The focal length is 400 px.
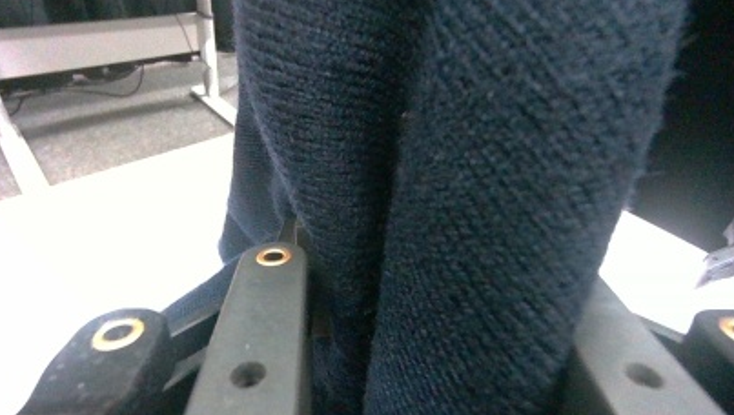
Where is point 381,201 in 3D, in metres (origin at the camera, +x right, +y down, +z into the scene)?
(0.003, -0.001, 0.069)

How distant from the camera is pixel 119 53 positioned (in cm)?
150.9

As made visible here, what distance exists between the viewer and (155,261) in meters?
0.32

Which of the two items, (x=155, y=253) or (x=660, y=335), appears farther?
(x=155, y=253)

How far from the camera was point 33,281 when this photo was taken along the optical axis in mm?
283

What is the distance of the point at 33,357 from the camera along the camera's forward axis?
0.795 feet

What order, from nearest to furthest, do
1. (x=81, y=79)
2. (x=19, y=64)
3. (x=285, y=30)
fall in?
(x=285, y=30) → (x=19, y=64) → (x=81, y=79)

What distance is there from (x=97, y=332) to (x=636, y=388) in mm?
77

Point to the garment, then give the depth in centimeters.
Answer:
(485, 175), 5.1 centimeters

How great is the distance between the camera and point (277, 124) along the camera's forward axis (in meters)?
0.07

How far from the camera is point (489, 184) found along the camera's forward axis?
5.1 centimetres

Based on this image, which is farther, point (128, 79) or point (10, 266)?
point (128, 79)

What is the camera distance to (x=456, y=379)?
6.0cm

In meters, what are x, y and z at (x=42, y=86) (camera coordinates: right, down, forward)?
(-1.454, -0.543, 1.748)

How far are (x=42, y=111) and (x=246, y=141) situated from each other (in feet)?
6.72

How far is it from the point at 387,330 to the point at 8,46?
1.78m

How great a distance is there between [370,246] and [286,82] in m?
0.03

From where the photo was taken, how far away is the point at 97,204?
1.169 feet
